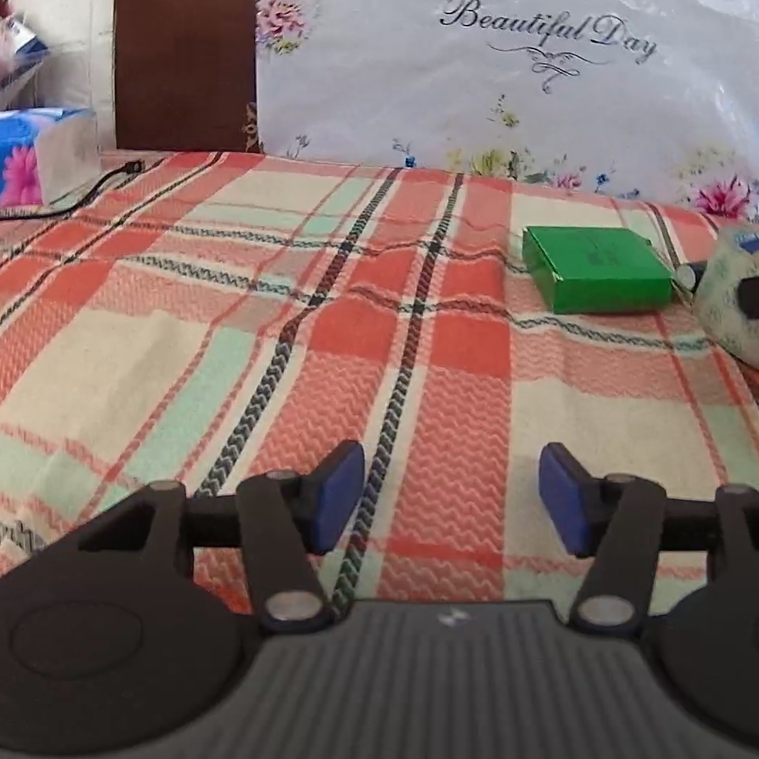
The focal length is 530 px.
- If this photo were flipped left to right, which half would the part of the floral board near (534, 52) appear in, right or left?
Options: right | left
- left
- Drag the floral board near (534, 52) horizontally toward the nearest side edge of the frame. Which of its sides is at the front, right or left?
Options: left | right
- right
